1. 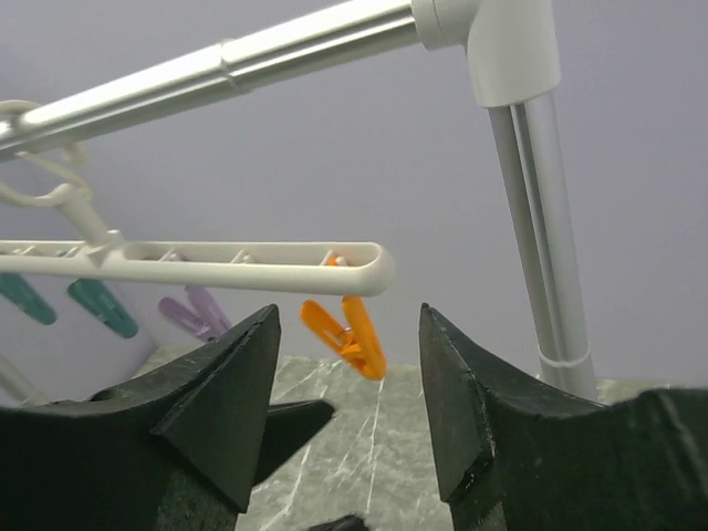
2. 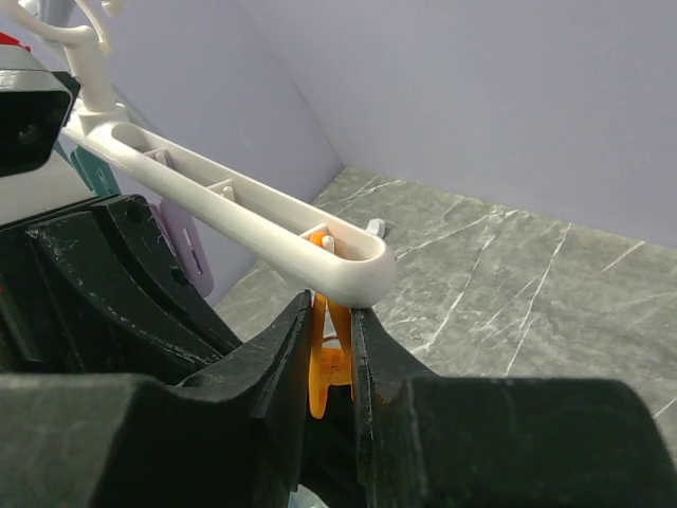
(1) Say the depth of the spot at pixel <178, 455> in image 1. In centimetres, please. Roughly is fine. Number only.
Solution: 7
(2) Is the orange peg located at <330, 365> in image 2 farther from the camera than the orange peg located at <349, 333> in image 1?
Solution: no
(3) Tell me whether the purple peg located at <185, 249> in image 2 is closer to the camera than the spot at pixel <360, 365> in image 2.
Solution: no
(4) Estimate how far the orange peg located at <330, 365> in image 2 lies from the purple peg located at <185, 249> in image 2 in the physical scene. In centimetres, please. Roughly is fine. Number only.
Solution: 11
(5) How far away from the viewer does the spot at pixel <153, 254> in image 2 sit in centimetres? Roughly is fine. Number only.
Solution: 18
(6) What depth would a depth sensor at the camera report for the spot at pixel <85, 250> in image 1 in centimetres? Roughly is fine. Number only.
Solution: 26
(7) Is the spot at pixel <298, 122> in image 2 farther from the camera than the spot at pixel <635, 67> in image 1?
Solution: yes
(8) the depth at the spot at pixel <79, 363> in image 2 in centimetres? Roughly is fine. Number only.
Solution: 16
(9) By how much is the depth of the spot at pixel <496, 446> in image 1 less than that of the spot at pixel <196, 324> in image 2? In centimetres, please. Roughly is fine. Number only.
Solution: 11
